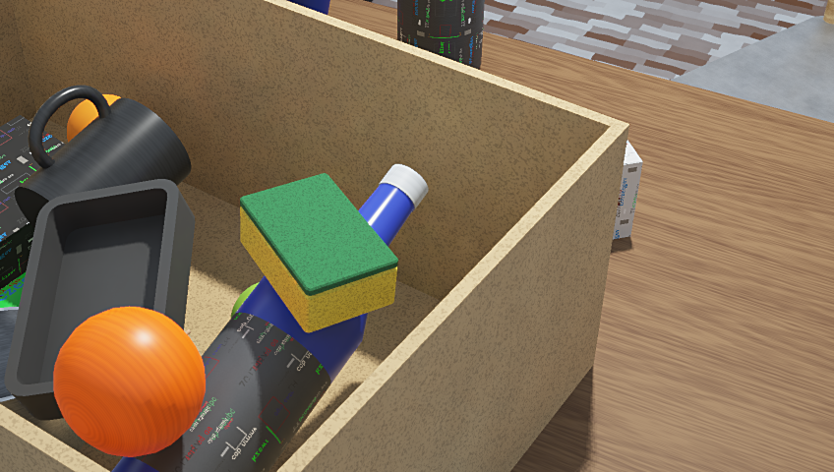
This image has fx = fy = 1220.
Work out whether the surface at [208, 281] or the bottle seen at [273, 365] is the more distant one. Answer: the surface at [208, 281]
Which is closer to the camera if you compare the surface at [656, 379] and the sponge seen at [318, 252]? Answer: the sponge seen at [318, 252]
Estimate the true distance between the sponge seen at [318, 252] and the bottle seen at [273, 365]. (Unit: inches) Answer: approx. 2.9 in
The surface at [231, 108] vs the tray seen at [96, 274]: how much deeper into the scene is the first? (Unit: inches) Answer: approx. 6.9 in
For this image, determine the depth of the surface at [539, 408]. (Unit: inches) Answer: approx. 33.2 in
closer to camera: the surface at [773, 101] or the surface at [103, 151]? Answer: the surface at [103, 151]
Estimate how far the surface at [387, 158] lies from the tray seen at [96, 274] in the physical scene. (Unit: inches) Answer: approx. 9.2 in
